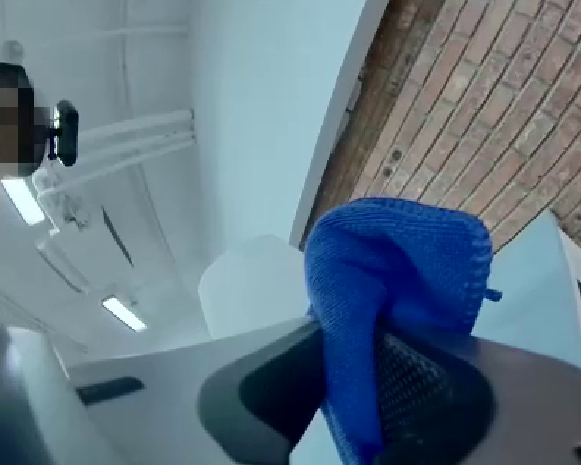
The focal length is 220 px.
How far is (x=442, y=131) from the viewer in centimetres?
48.4

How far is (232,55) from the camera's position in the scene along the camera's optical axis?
0.938 metres

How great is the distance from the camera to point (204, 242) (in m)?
3.182

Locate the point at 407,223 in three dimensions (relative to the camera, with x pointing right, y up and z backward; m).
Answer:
(0.045, 0.003, -0.078)

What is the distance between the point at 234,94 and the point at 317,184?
0.672 metres

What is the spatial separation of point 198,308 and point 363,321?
5311 mm

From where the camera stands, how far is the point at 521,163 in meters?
0.342

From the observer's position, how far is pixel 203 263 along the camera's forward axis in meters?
3.800

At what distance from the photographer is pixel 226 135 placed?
128.9 cm

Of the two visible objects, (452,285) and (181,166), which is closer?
(452,285)

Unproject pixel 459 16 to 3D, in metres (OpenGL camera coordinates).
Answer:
(0.394, 0.554, -0.297)

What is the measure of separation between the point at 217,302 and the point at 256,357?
21.1 centimetres

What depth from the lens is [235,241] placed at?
6.270ft

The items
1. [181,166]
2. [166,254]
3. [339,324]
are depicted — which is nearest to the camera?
[339,324]

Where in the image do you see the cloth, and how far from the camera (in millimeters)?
(391, 276), 89 millimeters

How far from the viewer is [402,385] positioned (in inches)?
2.82

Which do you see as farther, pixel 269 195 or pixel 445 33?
pixel 269 195

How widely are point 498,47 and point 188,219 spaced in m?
3.223

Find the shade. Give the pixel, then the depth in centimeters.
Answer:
(250, 282), 25.7 centimeters
